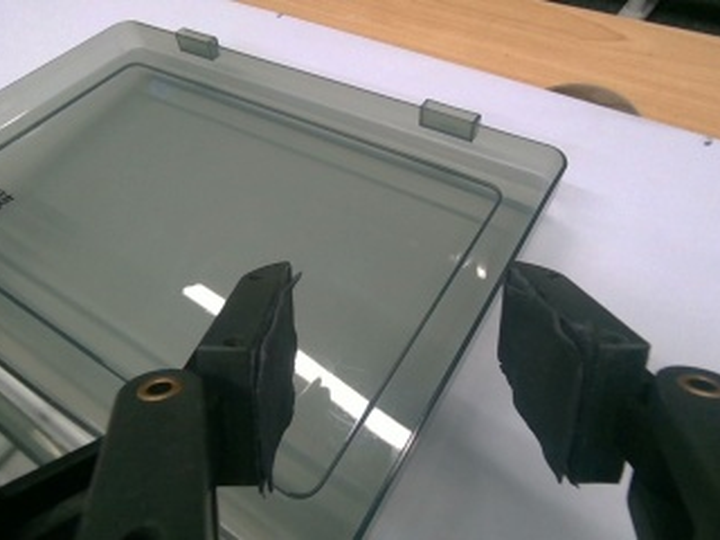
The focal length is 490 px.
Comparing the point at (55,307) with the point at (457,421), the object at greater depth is the point at (55,307).
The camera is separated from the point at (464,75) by 20.7 cm.
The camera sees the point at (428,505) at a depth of 11.8 cm.
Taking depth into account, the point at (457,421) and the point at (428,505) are 2.2 cm apart.
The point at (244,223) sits 17.0 cm from the camera.
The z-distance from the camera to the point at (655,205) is 16.1 cm.
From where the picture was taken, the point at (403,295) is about 15.1 cm away.
